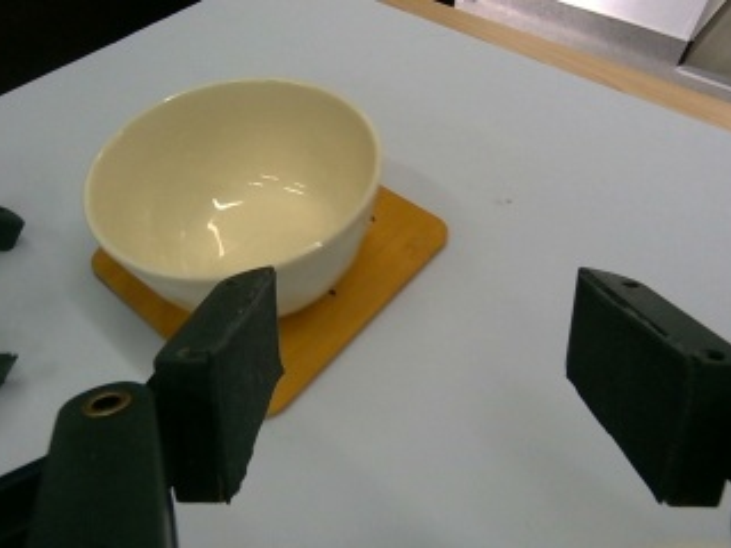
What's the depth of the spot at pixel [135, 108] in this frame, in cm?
35.2 centimeters
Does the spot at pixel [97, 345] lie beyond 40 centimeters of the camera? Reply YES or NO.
NO
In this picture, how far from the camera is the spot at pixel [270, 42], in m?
0.401 meters
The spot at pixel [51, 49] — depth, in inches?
38.2 inches
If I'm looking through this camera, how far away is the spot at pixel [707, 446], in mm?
69 millimeters
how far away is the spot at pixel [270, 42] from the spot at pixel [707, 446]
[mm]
413 millimeters
